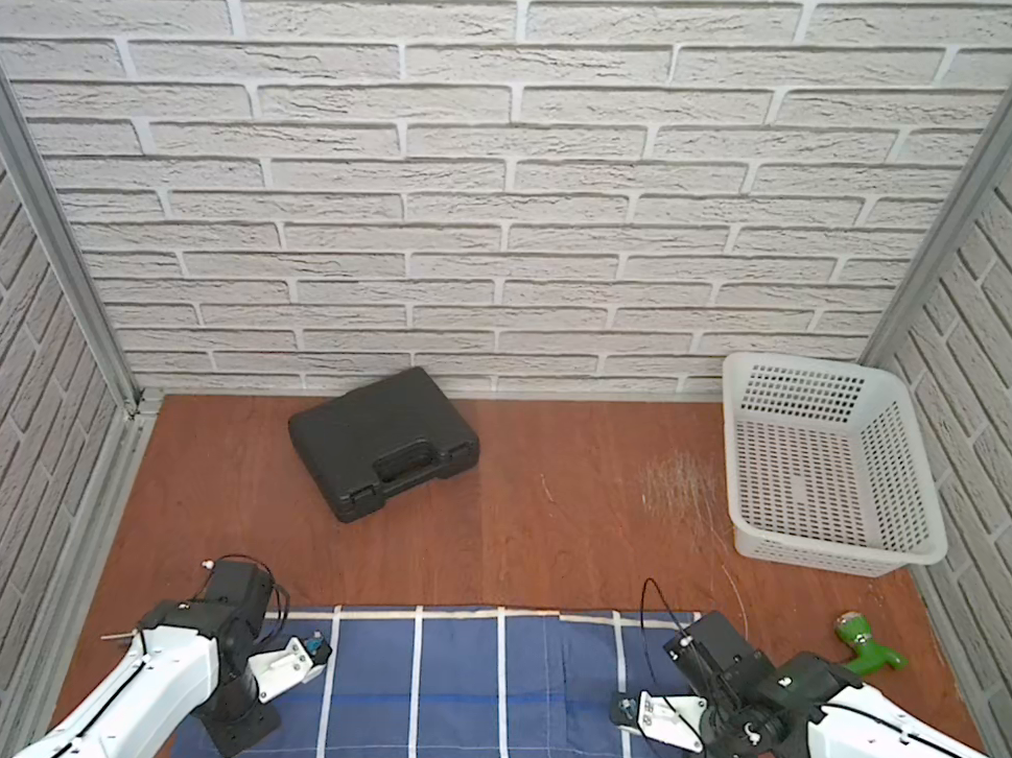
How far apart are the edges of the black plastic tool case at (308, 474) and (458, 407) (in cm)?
24.8
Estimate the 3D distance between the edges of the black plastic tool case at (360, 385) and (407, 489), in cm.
19.4
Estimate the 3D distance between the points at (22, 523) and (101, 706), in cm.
57.2
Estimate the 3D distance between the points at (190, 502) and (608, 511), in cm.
60.8
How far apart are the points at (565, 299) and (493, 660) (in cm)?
54.2
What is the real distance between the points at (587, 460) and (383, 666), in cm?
44.5
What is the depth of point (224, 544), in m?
1.058
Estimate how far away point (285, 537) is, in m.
1.065
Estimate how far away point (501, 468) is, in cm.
114.3
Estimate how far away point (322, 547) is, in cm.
104.9
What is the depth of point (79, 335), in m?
1.119
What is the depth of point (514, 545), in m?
1.059
